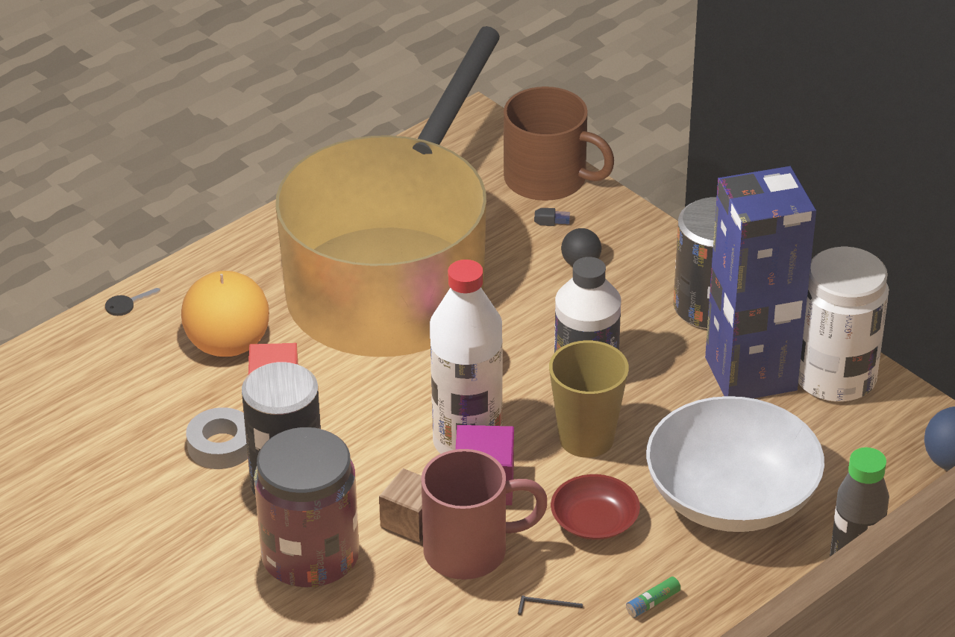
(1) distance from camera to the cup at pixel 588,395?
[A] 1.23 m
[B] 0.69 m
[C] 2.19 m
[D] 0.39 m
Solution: [C] 2.19 m
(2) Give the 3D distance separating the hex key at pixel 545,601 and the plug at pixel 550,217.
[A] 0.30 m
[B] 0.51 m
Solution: [B] 0.51 m
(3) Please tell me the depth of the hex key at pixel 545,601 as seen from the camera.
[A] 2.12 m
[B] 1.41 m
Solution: [A] 2.12 m
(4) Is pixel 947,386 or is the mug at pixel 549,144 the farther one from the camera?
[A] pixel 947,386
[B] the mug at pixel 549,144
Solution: [A] pixel 947,386
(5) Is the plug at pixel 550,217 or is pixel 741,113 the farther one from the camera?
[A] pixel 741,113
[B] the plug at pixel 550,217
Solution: [A] pixel 741,113
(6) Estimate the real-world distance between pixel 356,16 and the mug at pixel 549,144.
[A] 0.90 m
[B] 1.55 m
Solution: [B] 1.55 m
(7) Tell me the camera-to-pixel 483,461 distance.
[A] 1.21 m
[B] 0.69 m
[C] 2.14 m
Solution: [C] 2.14 m
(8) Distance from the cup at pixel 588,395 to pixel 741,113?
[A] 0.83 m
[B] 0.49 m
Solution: [A] 0.83 m
